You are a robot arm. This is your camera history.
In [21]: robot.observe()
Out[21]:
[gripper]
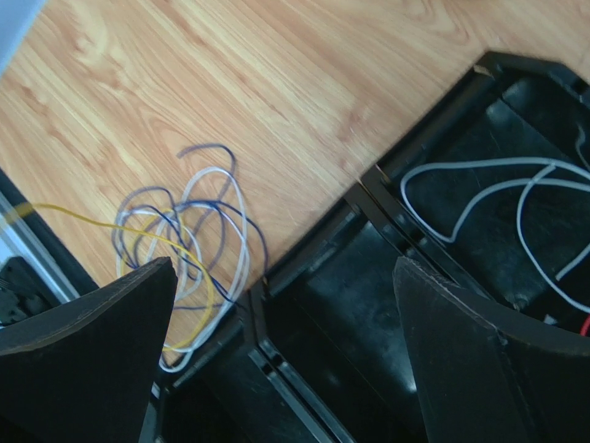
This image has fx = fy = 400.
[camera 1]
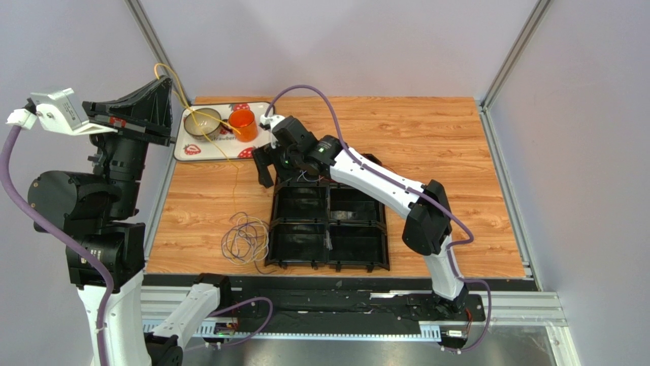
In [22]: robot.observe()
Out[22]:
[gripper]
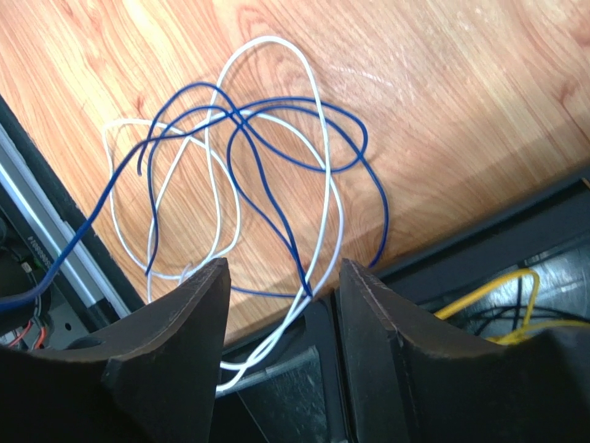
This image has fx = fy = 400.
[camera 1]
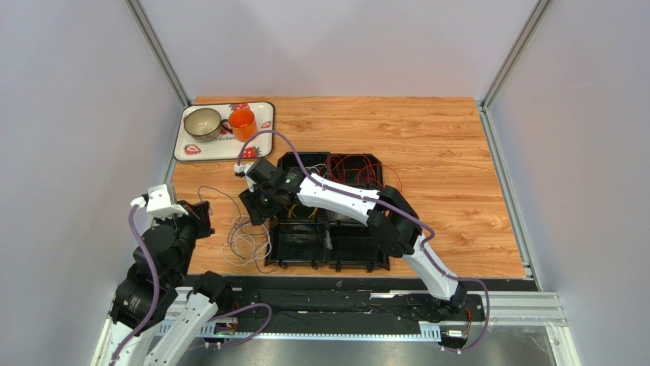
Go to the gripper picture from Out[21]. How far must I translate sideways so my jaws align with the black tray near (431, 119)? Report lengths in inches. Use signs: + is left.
-4.0
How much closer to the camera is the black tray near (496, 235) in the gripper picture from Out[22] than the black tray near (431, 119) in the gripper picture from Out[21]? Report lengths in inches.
4.8
